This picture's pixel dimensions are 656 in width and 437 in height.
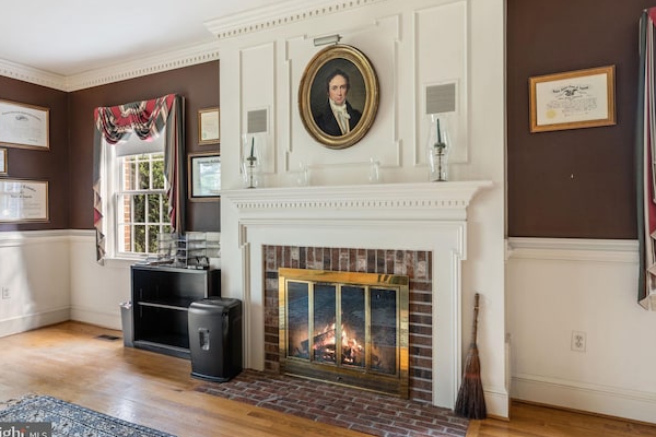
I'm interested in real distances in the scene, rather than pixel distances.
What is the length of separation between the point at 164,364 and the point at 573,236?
3.26 meters

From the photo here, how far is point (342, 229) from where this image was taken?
9.74 feet

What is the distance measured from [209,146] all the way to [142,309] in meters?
1.68

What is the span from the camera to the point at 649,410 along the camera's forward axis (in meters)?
2.49

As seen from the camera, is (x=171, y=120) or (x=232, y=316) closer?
(x=232, y=316)

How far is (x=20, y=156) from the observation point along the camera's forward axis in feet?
14.3

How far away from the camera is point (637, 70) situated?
8.08 feet

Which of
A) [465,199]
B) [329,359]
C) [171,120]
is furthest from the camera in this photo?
[171,120]

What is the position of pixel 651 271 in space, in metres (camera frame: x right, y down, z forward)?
(1.87, 0.31, 2.39)

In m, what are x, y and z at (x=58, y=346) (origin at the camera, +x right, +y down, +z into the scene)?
(-2.56, 1.22, 3.90)

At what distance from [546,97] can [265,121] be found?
2015 mm

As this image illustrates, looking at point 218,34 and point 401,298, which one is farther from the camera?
point 218,34

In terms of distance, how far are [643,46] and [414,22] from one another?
1.34 meters

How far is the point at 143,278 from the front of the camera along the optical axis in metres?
3.91

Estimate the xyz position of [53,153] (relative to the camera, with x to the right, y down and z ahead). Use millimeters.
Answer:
(-3152, -746, 4669)

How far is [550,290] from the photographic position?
2.71 m

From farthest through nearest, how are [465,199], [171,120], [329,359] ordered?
[171,120] > [329,359] > [465,199]

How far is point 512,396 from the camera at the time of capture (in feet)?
9.25

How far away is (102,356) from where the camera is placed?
3.63m

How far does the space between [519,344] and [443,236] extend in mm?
931

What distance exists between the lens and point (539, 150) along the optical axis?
2716 mm

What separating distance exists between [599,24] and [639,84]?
459mm

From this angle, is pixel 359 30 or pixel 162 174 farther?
pixel 162 174
